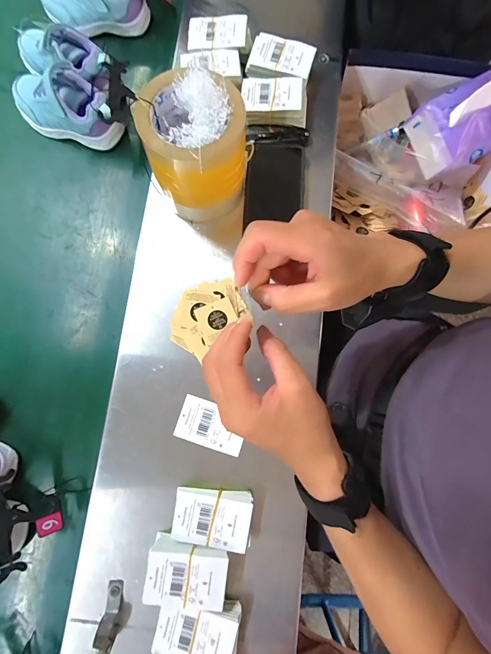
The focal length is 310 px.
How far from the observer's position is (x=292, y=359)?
9.06 inches

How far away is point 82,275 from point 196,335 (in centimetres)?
18.2

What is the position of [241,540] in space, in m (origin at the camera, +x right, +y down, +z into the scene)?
(-0.004, 0.221, 0.323)

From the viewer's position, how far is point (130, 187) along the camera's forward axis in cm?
44.1

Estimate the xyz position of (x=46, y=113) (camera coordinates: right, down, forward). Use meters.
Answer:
(-0.269, -0.289, 0.422)

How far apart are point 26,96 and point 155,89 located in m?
0.240

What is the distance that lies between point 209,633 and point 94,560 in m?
0.140

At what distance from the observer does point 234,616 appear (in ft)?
1.035

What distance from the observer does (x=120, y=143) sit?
17.51 inches

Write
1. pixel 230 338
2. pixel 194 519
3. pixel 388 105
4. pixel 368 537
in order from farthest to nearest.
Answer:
pixel 388 105
pixel 194 519
pixel 368 537
pixel 230 338

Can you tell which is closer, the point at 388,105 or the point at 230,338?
the point at 230,338

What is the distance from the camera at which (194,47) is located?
424mm

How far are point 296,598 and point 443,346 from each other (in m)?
0.312

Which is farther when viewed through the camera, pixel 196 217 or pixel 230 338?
pixel 196 217

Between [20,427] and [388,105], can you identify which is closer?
[20,427]

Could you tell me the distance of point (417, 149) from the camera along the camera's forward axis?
0.494 m

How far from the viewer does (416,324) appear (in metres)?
0.391

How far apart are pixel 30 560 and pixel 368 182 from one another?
667 millimetres

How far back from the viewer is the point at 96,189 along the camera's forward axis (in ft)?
1.436

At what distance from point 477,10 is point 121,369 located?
72.8 centimetres

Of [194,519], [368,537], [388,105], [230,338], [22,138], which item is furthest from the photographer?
[388,105]

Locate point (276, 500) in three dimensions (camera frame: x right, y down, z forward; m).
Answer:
(0.036, 0.203, 0.366)

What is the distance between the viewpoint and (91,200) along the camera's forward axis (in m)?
0.435
